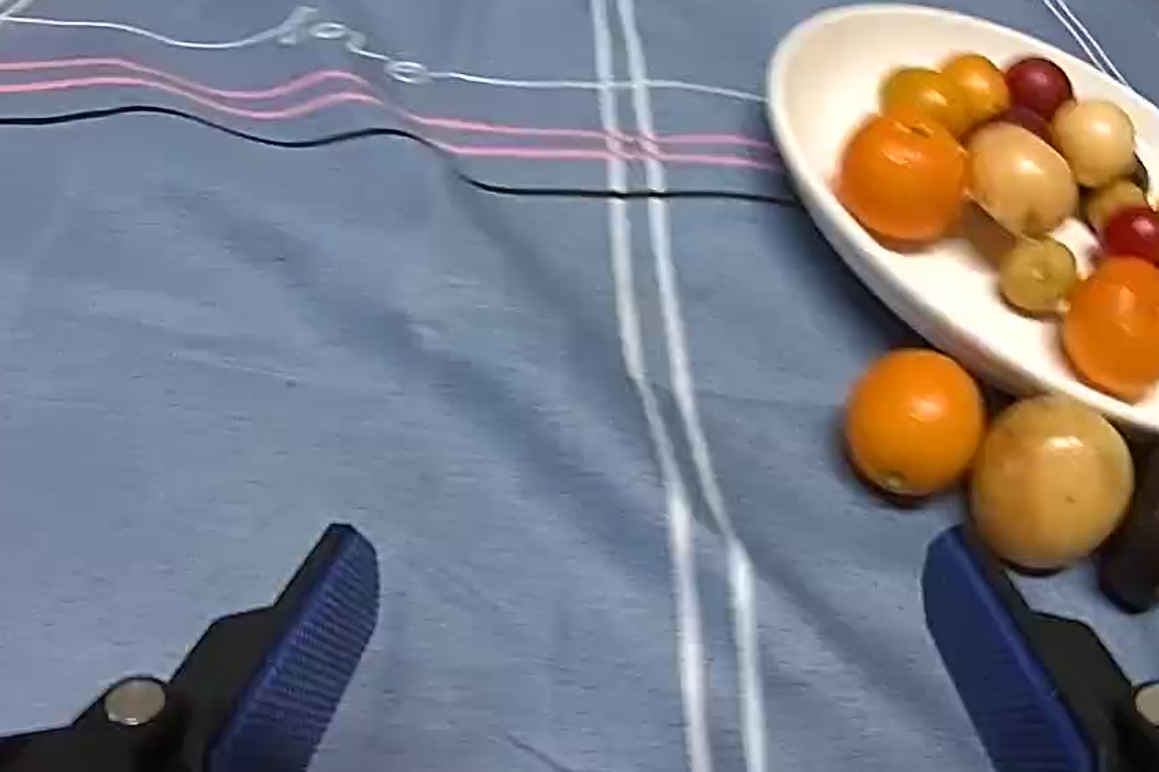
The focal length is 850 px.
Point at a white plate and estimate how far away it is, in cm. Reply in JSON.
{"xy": [826, 70], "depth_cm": 33.5}
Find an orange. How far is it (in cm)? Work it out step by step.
Location: (910, 411)
Edge pixels: (914, 349), (914, 496)
Apparent size = 496 - 349 = 147 px
Physical size ≈ 3.9 cm
Distance from the camera = focal length × physical size / apparent size = 850 × 3.9 / 147 = 22.6 cm
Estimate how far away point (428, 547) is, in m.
0.19
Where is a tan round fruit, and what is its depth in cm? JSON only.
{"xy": [1056, 474], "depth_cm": 19.5}
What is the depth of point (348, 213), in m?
0.25
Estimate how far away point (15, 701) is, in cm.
13.3
